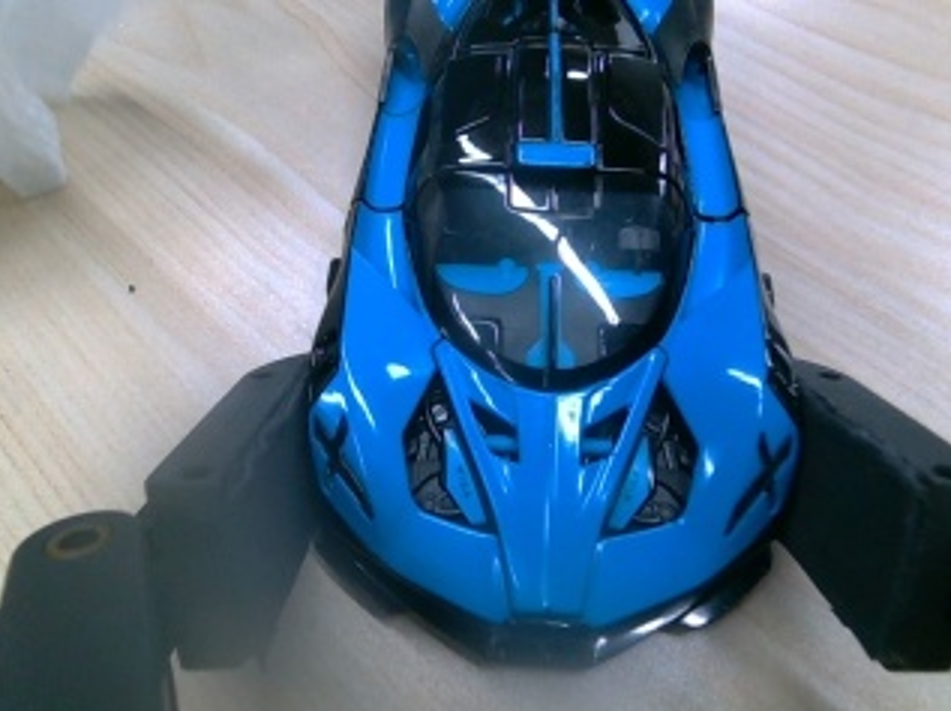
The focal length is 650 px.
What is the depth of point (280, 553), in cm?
7.3
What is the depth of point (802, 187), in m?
0.138
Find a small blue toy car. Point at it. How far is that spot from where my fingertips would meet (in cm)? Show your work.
Where the fingertips would meet: pixel (533, 396), depth ≈ 11.2 cm
Small blue toy car: pixel (556, 445), depth ≈ 7.6 cm
Ahead = object depth - fingertip depth = 7.6 - 11.2 = -3.6 cm
Right of the fingertips ≈ 0.0 cm
Down from the fingertips ≈ 0.4 cm
Total distance = sqrt(ahead^2 + right^2 + down^2) = sqrt((-3.6)^2 + 0.0^2 + 0.4^2) = 3.6 cm
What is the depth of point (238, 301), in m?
0.124
